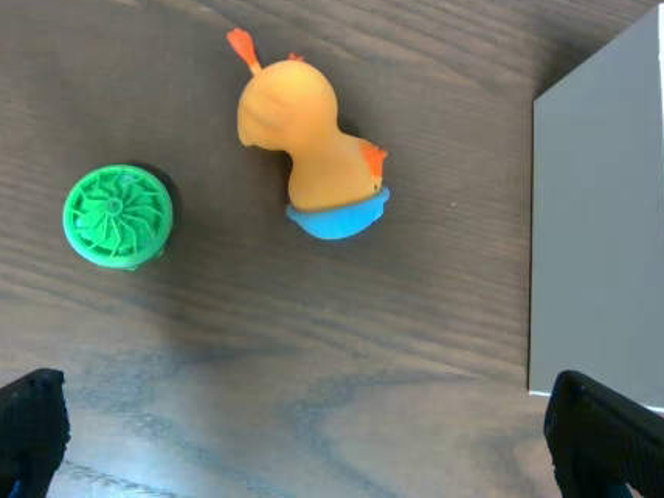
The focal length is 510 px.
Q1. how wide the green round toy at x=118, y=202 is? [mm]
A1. approximately 52 millimetres

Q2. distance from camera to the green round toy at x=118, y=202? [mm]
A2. approximately 244 millimetres

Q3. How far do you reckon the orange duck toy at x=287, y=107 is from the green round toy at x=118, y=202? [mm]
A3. approximately 95 millimetres

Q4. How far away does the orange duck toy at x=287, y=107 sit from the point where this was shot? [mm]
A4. approximately 251 millimetres

